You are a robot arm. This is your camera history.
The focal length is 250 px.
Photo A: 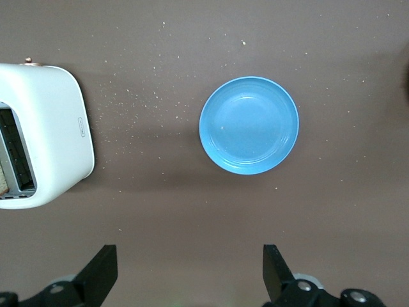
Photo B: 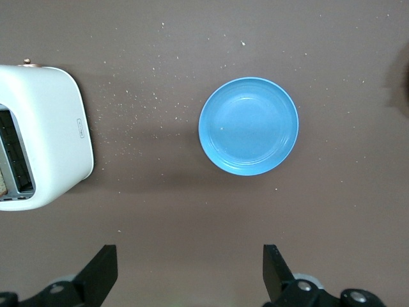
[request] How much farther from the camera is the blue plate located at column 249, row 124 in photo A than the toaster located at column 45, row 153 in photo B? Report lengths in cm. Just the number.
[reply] 13.2
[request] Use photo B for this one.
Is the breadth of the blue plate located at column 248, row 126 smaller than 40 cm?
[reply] yes
